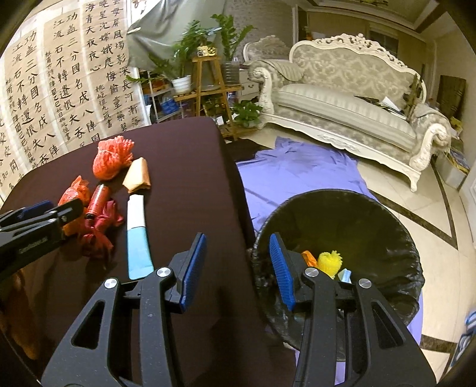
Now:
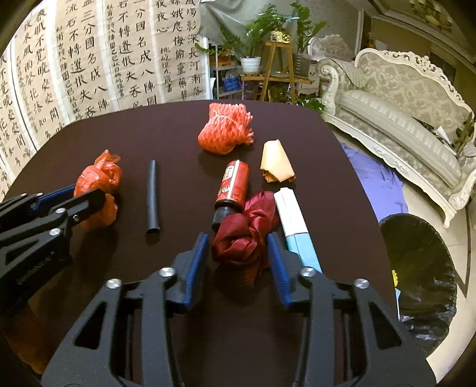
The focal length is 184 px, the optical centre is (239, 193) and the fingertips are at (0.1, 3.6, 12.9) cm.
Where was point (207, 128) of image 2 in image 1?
[94, 162]
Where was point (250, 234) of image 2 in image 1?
[92, 230]
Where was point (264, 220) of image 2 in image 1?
[103, 220]
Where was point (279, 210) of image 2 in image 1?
[127, 213]
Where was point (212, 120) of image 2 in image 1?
[97, 155]
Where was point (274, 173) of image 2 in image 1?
[127, 186]
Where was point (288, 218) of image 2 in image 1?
[130, 218]
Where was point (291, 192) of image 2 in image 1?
[140, 197]
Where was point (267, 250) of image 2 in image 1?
[112, 242]
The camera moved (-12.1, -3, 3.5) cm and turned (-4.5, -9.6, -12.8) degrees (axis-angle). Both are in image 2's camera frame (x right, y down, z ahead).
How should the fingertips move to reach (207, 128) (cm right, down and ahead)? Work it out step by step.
Match in image 1: (94, 162)
Lens distortion: too large to triangulate
Depth ≈ 19.4 cm
Right of the camera ≈ -3.5 cm
Down from the camera ≈ -7.2 cm
Offset = (right, down, depth) - fingertips = (-3.5, -7.2, 19.4) - (0.1, 3.6, 12.9) = (-3.6, -10.8, 6.5) cm
Is that point where the fingertips would close? no
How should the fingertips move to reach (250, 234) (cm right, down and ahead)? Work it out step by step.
Match in image 1: (92, 230)
Lens distortion: too large to triangulate
Depth ≈ 11.4 cm
Right of the camera = (x - centre x) × depth / focal length = (250 - 239) × 11.4 / 184 = 0.7 cm
Down from the camera = (y - centre y) × depth / focal length = (234 - 193) × 11.4 / 184 = 2.5 cm
Offset = (right, down, depth) - fingertips = (0.7, 2.5, 11.4) - (0.1, 3.6, 12.9) = (0.6, -1.1, -1.5) cm
Is that point where the fingertips would close? maybe
